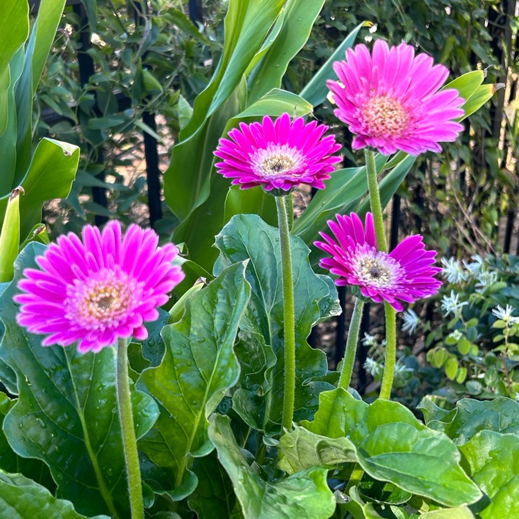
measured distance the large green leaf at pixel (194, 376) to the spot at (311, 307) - 130 millimetres
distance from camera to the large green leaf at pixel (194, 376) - 654 millimetres
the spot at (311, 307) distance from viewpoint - 746 millimetres
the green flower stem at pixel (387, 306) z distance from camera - 647 millimetres
